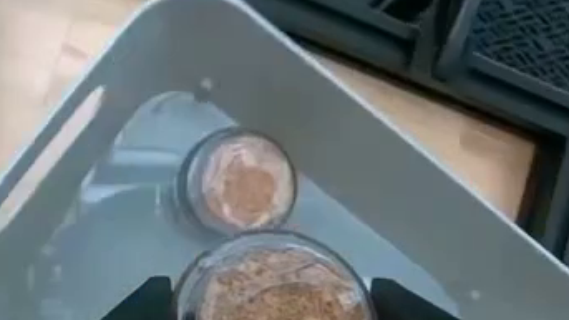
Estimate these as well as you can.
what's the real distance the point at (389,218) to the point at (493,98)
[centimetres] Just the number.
7.8
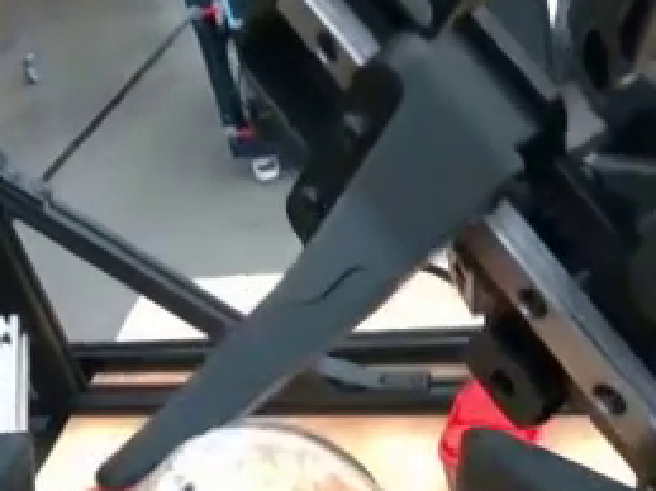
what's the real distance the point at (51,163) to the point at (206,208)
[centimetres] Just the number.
100.5
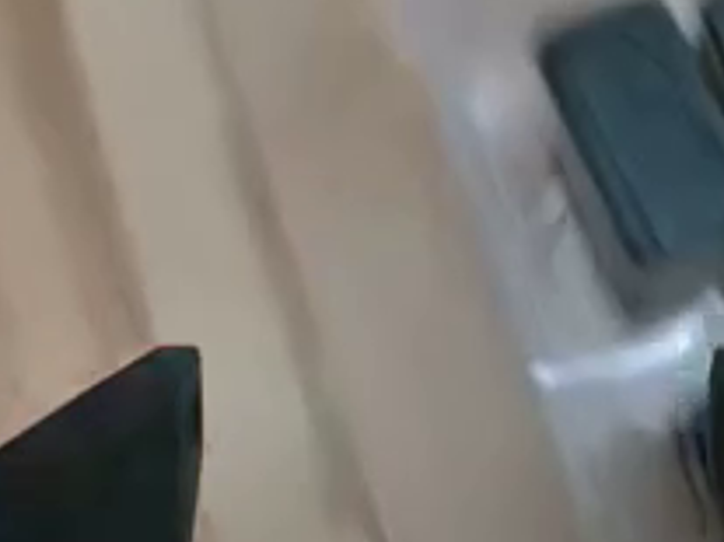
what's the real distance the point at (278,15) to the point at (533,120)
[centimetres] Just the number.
8.9
